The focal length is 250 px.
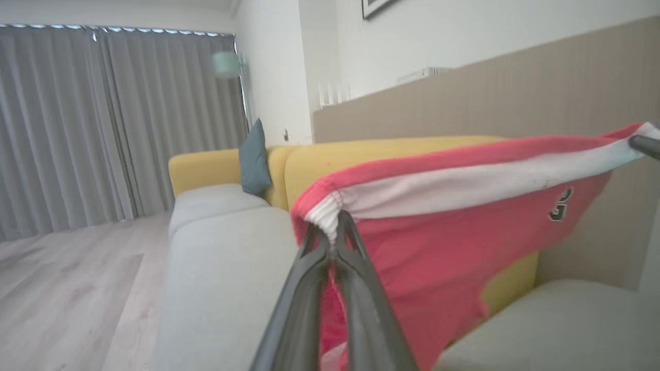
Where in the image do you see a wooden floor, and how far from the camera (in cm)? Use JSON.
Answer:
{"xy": [62, 288], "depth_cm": 137.1}

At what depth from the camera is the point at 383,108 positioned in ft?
3.616

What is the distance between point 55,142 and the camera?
2.405 meters

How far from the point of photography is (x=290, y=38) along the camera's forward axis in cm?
175.5

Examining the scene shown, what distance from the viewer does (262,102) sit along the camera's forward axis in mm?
2566

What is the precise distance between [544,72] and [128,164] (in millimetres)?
3514

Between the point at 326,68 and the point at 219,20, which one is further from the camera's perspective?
the point at 219,20

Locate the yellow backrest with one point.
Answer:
(371,155)

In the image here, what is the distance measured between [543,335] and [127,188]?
3.515m

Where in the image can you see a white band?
(464, 188)

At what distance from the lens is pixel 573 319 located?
41.4cm

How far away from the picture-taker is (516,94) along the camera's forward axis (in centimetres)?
65.5

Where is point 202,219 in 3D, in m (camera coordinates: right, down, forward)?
(-0.634, 0.111, 1.253)

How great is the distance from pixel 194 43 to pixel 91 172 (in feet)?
6.073

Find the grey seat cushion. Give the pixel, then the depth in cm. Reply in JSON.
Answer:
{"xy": [226, 273], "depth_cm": 68.0}

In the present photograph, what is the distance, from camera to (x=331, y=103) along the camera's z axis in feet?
5.507

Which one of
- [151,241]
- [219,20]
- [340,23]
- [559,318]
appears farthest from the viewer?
[219,20]

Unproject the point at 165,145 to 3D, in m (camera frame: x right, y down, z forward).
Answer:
(-1.925, -0.607, 2.918)

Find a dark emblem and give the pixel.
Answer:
[561, 204]

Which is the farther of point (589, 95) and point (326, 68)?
point (326, 68)

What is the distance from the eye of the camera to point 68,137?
2447 mm

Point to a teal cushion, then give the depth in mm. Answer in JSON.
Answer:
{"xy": [254, 159], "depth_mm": 1624}

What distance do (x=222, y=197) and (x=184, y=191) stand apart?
27.25 inches
